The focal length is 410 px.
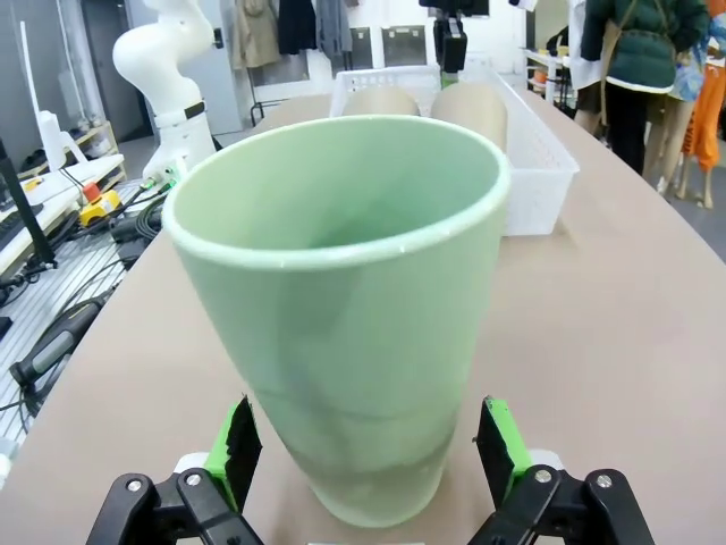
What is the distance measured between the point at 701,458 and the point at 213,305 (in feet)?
0.852

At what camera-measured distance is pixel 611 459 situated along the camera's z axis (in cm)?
18.2

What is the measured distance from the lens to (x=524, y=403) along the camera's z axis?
22.0 cm

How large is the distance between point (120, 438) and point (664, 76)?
1959 millimetres

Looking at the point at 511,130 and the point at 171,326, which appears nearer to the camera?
the point at 171,326

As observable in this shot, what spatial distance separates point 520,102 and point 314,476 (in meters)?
0.418

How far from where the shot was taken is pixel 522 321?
0.892 feet

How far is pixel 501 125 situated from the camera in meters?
0.365

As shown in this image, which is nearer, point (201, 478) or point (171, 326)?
point (201, 478)

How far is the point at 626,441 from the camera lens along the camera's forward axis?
189mm

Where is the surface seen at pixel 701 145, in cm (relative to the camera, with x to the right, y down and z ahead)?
(203.3, -86.1, 178.0)

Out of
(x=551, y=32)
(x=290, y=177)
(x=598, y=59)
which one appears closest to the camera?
(x=290, y=177)

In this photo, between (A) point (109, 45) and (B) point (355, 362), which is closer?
(B) point (355, 362)

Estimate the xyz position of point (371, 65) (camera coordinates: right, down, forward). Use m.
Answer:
(0.065, -2.019, 3.366)

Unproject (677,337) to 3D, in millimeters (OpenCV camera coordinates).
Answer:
(228, 36, 238)

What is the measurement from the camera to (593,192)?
1.358 feet

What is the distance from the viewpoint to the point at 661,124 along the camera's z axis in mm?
1547

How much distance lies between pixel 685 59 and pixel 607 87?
0.483 metres

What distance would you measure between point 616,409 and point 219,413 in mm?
239

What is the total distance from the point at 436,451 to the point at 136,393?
217 millimetres

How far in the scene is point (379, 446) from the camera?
11.0 centimetres

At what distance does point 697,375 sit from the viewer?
8.29 inches

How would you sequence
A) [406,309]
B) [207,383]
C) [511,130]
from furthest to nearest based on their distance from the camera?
[511,130], [207,383], [406,309]
